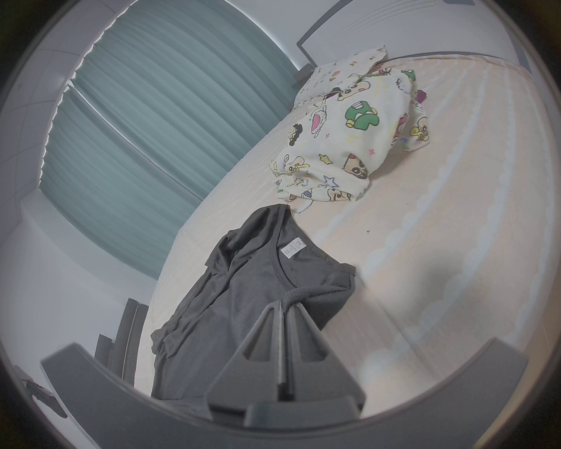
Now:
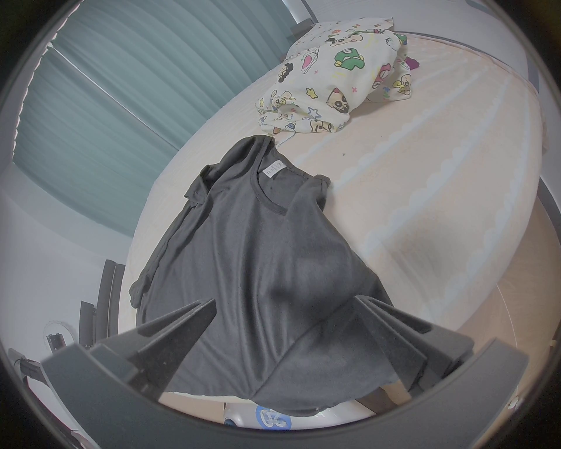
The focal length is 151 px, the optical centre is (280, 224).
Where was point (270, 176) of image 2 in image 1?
[289, 257]
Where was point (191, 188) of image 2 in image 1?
[211, 258]
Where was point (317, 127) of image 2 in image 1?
[335, 196]
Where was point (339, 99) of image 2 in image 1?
[356, 165]
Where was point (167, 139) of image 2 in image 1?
[191, 190]
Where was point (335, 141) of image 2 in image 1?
[357, 213]
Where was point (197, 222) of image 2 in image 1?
[218, 295]
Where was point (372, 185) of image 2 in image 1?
[403, 275]
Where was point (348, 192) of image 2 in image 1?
[375, 284]
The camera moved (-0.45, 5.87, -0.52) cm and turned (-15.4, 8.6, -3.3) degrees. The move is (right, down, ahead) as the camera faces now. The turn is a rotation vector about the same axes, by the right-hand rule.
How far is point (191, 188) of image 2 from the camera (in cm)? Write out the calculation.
Match in image 1: (211, 258)
Lens distortion: too large to triangulate
Depth by eye ≈ 30.4 cm
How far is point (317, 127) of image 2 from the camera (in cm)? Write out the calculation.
Match in image 1: (335, 196)
Lens distortion: too large to triangulate
Depth by eye ≈ 21.2 cm
